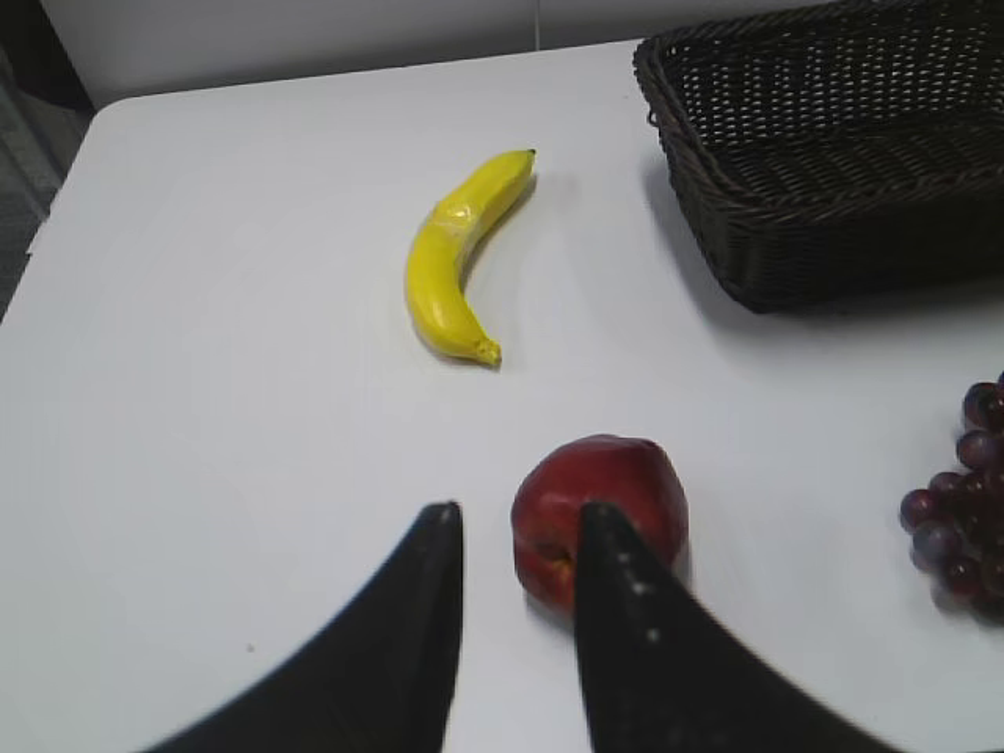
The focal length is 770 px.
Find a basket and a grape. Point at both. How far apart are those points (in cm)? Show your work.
Basket: pixel (832, 134), depth ≈ 52.7 cm
Grape: pixel (978, 451), depth ≈ 33.0 cm
Gap in the image plane ≈ 19.1 cm
Depth gap = 52.7 − 33.0 = 19.7 cm
Distance = √(gap in the image plane² + depth gap²) = √(19.1² + 19.7²) = 27.4 cm
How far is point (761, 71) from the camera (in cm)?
49.6
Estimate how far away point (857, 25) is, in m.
0.492
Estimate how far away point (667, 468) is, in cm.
32.0
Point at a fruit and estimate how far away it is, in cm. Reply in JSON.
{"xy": [468, 212], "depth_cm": 47.0}
